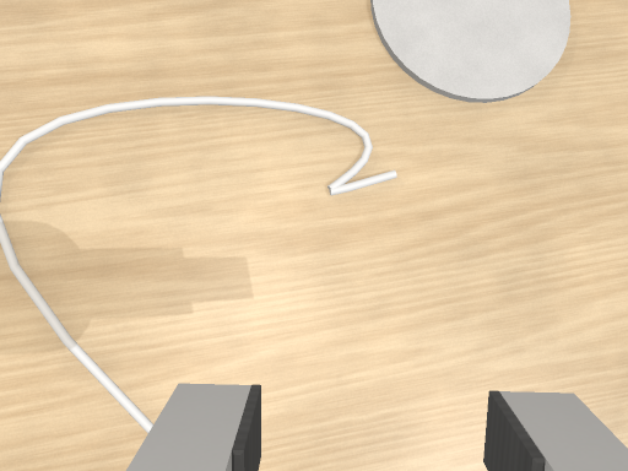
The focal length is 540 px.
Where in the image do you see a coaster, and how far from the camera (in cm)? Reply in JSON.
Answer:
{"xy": [474, 43], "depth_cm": 23.8}

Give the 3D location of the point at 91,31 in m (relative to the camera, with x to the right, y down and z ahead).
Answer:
(-0.092, -0.084, 0.222)

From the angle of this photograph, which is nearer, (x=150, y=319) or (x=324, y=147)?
(x=150, y=319)

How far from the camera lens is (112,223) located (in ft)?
0.683

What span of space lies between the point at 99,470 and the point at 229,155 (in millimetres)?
127

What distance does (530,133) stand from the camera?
0.238 m

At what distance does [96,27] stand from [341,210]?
12.7cm

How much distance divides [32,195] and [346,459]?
0.514 feet

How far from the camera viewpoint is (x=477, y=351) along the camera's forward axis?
21.6 centimetres

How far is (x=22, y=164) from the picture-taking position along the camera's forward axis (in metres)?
0.208

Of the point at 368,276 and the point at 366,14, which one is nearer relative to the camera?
the point at 368,276

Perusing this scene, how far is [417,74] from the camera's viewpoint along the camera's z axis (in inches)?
9.12

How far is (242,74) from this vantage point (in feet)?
0.742

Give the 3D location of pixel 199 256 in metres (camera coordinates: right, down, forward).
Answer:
(-0.045, 0.008, 0.210)

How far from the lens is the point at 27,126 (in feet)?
0.693

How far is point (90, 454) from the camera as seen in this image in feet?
0.631

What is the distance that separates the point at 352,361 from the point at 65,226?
0.123 metres
